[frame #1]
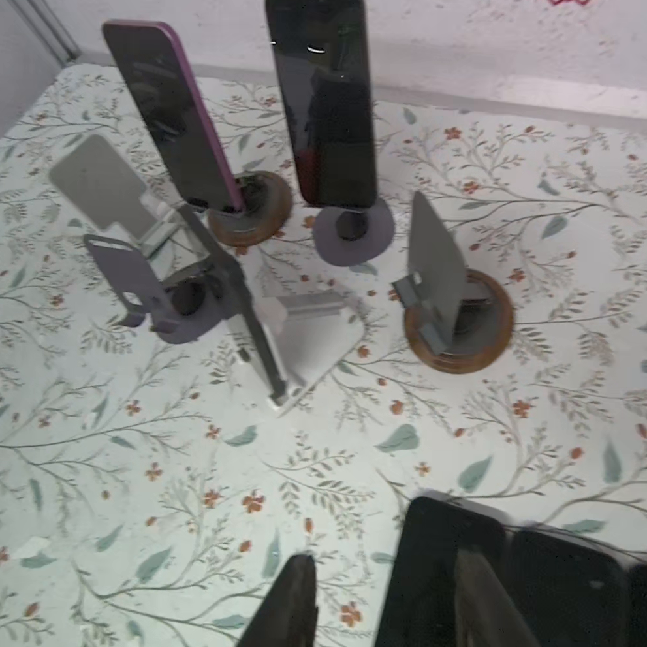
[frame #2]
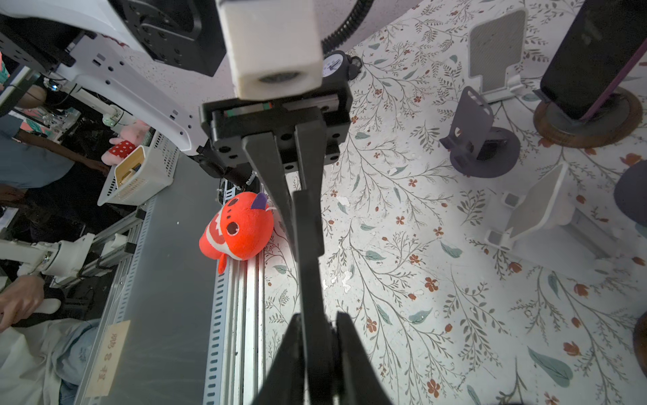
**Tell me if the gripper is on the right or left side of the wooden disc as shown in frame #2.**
left

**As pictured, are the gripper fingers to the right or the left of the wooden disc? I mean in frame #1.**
left

